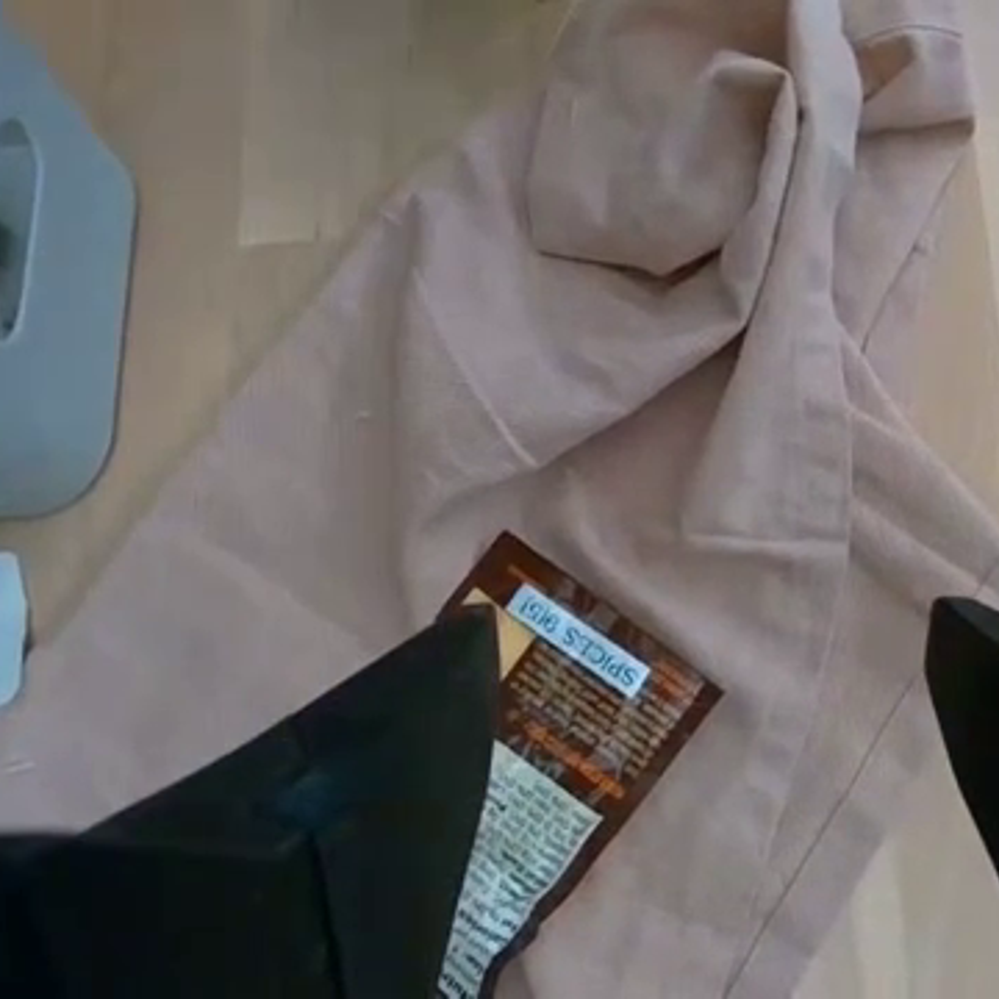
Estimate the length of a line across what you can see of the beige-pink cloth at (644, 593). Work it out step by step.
Physical size ~ 22.8 cm
Endpoints: (302, 315), (903, 804)
Size in pixels = sqrt((903 - 302)**2 + (804 - 315)**2) = 775 px
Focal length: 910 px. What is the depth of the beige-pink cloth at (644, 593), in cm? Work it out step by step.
Depth = focal length * physical size / size in pixels = 910 * 22.8 / 775 = 26.8 cm
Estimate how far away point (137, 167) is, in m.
0.298
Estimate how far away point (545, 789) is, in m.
0.239
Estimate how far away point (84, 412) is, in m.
0.262
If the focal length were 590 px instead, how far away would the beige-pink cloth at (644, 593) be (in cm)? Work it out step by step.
Depth = focal length * physical size / size in pixels = 590 * 22.8 / 775 = 17.4 cm
